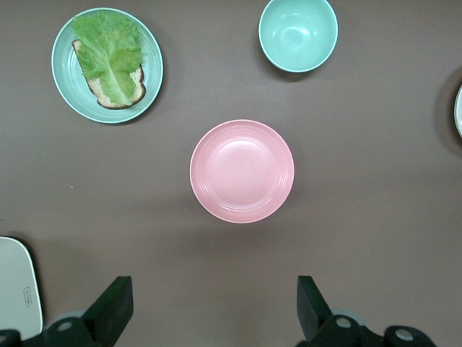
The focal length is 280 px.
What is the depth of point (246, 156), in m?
0.551
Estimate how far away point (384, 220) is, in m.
0.574
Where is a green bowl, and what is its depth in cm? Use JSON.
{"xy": [297, 29], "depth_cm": 50.7}
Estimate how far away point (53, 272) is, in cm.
58.1
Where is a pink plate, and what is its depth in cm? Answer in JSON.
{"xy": [241, 169], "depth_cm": 55.4}
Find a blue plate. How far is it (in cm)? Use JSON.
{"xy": [71, 83], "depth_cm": 51.4}
